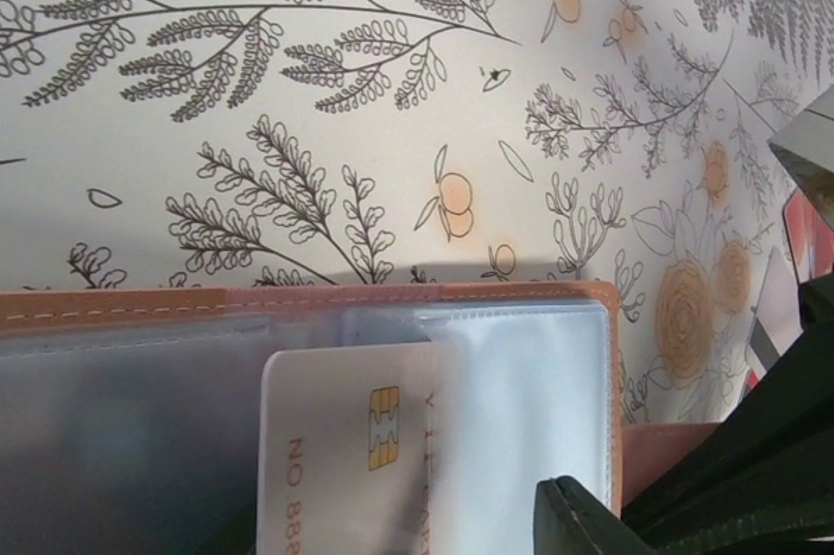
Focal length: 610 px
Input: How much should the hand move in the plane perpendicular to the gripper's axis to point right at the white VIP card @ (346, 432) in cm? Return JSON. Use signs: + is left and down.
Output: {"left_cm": 1.2, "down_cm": -1.4}
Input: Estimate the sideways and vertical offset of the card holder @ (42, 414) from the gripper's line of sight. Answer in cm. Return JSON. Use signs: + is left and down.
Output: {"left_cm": 4.5, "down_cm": -2.9}
